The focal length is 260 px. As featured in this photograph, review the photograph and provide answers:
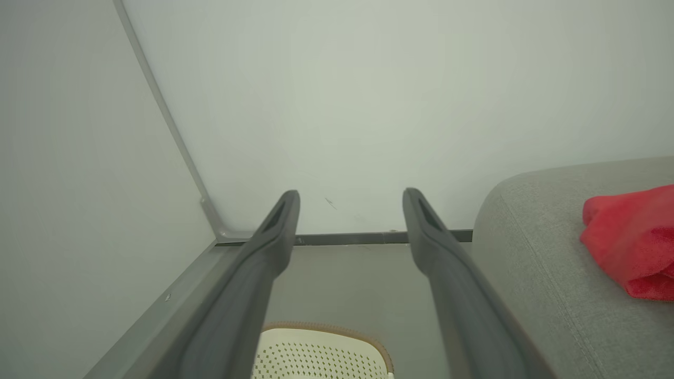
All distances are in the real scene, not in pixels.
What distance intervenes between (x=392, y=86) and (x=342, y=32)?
0.603ft

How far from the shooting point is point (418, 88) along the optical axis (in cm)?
67.2

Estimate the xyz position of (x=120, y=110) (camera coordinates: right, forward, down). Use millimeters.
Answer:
(-657, 773, -293)

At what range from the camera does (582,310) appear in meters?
0.24

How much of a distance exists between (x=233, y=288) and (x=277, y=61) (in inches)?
31.61

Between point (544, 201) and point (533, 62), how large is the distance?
1.322 ft

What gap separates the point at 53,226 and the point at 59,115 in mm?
275

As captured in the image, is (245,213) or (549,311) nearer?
(549,311)

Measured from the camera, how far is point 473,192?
0.78 metres

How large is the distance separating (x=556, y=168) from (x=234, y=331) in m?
0.58

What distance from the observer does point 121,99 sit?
78.0cm

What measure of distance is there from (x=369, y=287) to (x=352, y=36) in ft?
2.27

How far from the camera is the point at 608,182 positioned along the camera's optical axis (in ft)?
1.18

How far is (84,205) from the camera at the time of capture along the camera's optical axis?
65.1 cm

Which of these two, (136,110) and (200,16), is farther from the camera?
(136,110)

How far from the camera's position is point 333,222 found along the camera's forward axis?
38.45 inches

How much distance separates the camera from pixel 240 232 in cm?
109.8

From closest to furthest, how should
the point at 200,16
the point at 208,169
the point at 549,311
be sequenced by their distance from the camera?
the point at 549,311, the point at 200,16, the point at 208,169

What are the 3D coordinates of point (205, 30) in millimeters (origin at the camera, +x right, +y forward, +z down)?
(-378, 738, -508)

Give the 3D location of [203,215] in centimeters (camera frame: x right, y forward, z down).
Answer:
(-53.5, 104.2, 3.1)

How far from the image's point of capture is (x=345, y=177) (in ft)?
2.84

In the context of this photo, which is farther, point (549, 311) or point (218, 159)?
point (218, 159)

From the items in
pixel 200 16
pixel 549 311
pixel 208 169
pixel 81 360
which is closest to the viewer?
pixel 549 311
